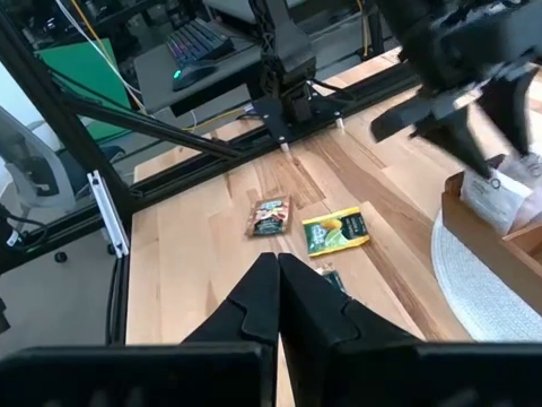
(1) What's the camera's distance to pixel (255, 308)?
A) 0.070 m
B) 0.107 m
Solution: A) 0.070 m
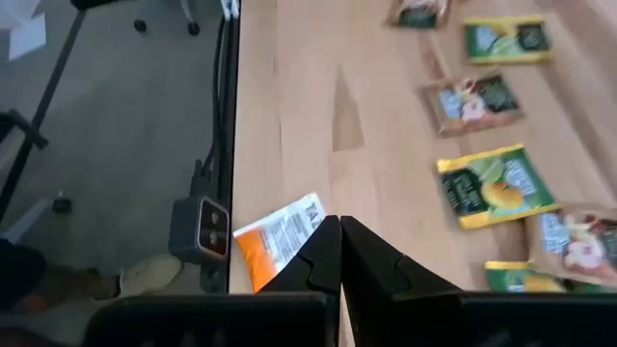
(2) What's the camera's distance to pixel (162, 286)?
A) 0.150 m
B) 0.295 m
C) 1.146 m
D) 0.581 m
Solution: C) 1.146 m
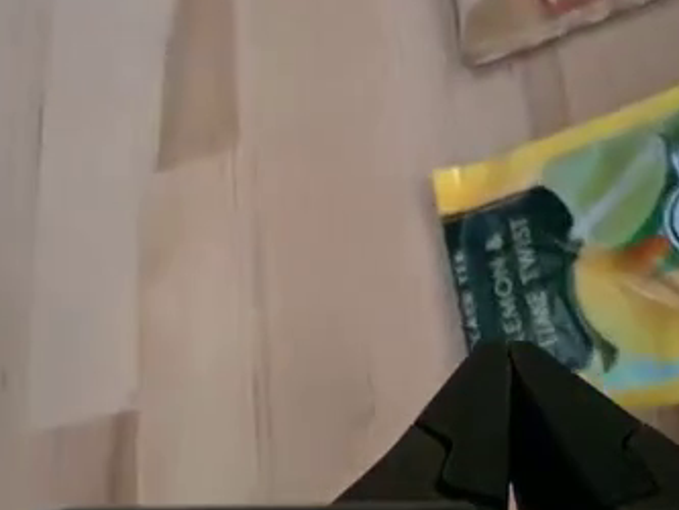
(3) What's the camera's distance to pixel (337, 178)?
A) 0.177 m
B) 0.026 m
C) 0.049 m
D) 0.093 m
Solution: A) 0.177 m
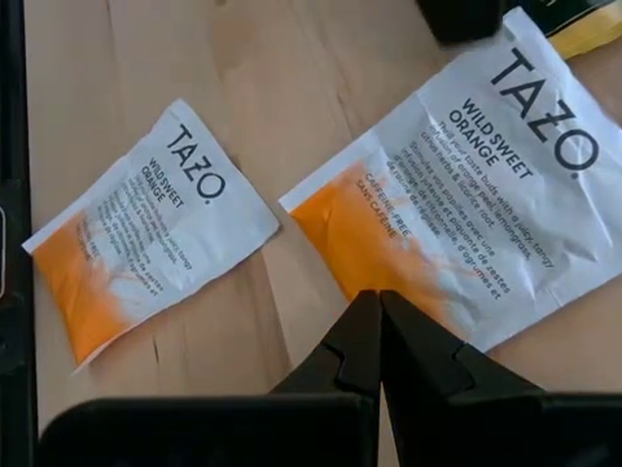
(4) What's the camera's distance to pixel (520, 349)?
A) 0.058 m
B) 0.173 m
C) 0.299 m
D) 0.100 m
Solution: D) 0.100 m
